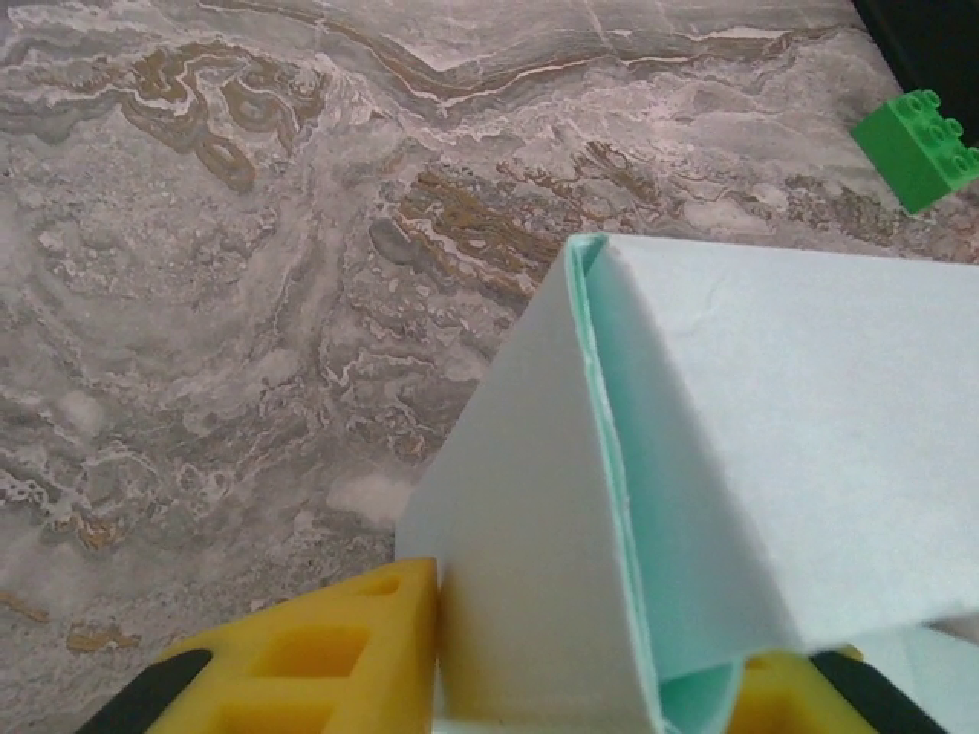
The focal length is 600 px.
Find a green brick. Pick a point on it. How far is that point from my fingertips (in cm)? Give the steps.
Where the fingertips would meet: pixel (505, 593), depth ≈ 9.3 cm
Green brick: pixel (912, 146), depth ≈ 25.5 cm
Forward = object depth − fingertip depth = 25.5 − 9.3 = 16.2 cm
Right of the fingertips ≈ 17.7 cm
Down from the fingertips ≈ -13.0 cm
Distance = √(forward² + right² + down²) = √(16.2² + 17.7² + (-13.0)²) = 27.3 cm
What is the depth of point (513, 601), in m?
0.075
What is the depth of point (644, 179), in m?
0.212
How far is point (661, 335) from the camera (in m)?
0.065
